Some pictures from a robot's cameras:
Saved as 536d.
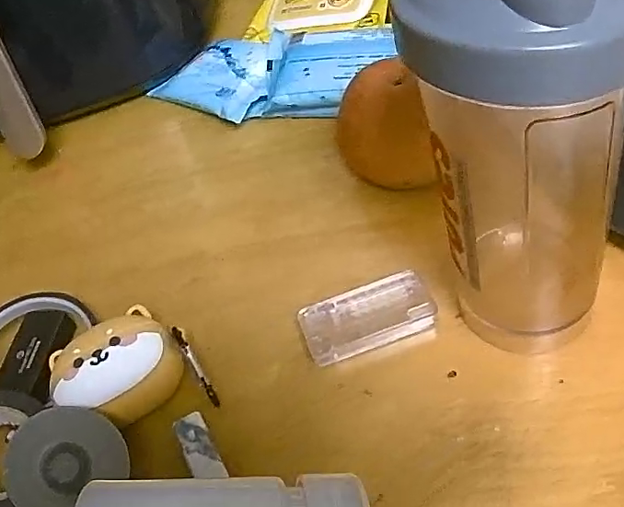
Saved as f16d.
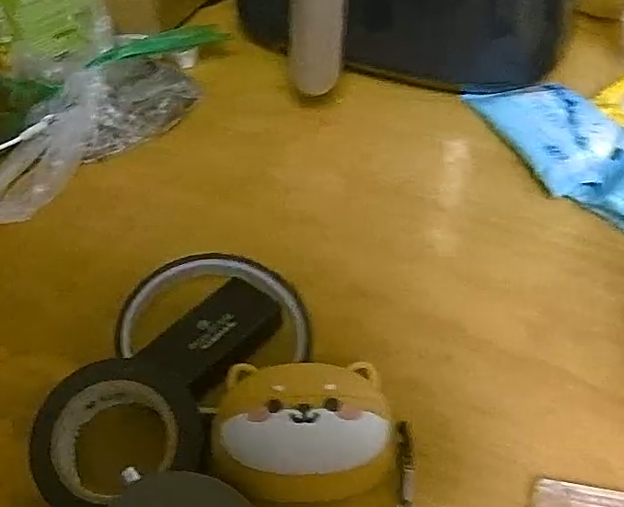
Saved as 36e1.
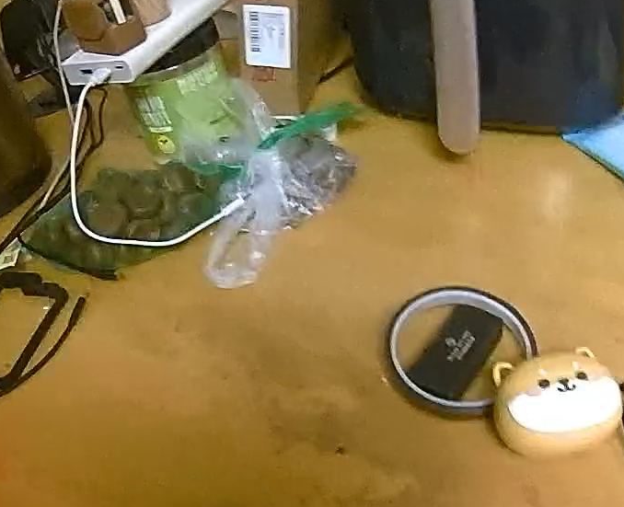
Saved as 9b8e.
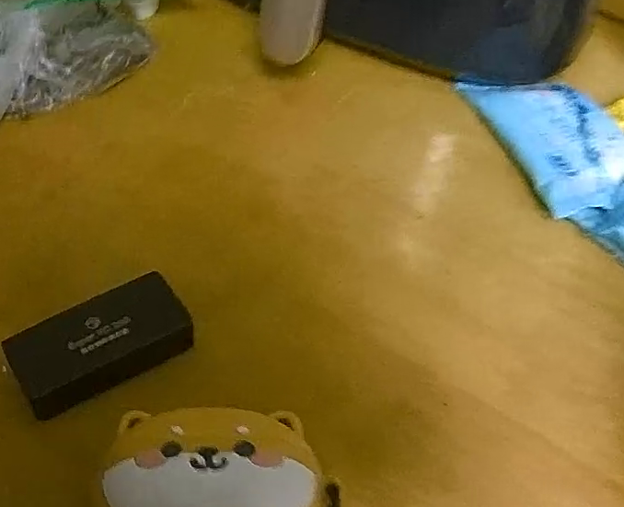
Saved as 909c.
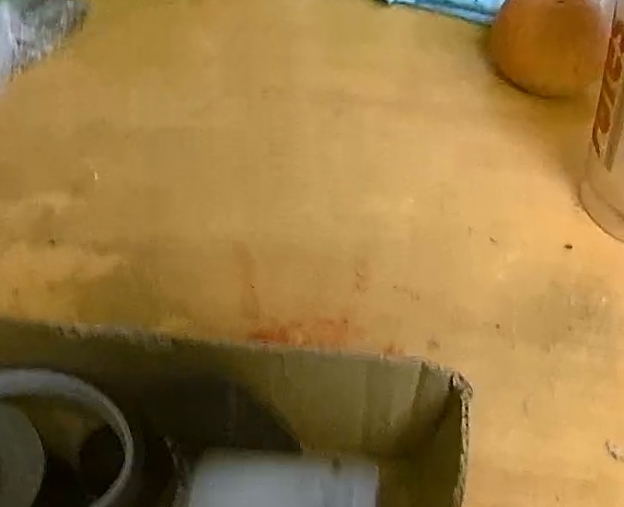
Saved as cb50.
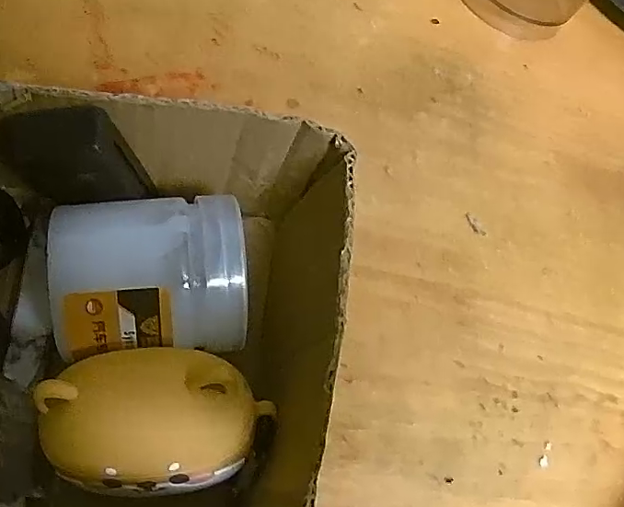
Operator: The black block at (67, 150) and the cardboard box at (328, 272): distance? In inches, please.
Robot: 3.5 inches
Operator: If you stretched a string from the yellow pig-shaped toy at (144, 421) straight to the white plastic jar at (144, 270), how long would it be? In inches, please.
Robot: 1.8 inches
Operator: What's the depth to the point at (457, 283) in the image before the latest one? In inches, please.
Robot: 13.3 inches
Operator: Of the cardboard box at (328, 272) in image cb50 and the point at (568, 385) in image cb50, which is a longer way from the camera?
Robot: The point at (568, 385) in image cb50
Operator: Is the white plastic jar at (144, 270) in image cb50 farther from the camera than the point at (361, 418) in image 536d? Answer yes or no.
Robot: No
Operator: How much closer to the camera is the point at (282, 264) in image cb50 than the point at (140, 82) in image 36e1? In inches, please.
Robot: 12.9 inches
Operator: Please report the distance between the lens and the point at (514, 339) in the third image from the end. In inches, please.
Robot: 11.3 inches
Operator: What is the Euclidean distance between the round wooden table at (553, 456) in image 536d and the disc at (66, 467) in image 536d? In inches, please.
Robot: 8.5 inches
